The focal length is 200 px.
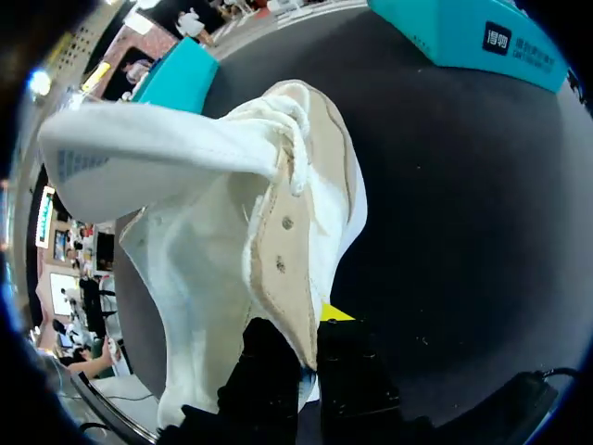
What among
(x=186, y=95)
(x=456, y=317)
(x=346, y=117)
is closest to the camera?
(x=456, y=317)

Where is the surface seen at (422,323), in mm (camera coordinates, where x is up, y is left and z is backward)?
(-80, -96, -130)

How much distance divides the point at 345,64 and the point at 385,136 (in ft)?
0.470

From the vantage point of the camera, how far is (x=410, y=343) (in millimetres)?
130

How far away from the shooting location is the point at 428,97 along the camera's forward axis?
0.152 meters

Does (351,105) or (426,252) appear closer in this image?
(426,252)

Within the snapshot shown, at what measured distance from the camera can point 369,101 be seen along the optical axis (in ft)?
0.582

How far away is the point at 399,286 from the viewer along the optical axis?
144 millimetres

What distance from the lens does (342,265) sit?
0.540 ft

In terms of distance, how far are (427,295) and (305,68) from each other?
32.5cm

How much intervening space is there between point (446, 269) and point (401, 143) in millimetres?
122

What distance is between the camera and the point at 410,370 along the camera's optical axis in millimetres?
124

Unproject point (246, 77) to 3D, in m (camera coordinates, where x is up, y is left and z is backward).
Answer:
(0.280, 0.116, -0.269)

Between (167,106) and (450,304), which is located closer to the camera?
(450,304)

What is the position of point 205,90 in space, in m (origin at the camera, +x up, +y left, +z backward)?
(0.304, 0.231, -0.305)

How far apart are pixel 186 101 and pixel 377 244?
40.2 cm

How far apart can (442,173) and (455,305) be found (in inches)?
4.59

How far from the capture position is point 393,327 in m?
0.139

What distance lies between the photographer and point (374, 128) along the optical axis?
0.171 m

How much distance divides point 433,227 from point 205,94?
18.62 inches

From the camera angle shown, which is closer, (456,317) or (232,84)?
(456,317)

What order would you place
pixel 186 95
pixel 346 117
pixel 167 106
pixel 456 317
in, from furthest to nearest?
pixel 186 95, pixel 167 106, pixel 346 117, pixel 456 317

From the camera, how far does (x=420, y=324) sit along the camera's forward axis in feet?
0.430
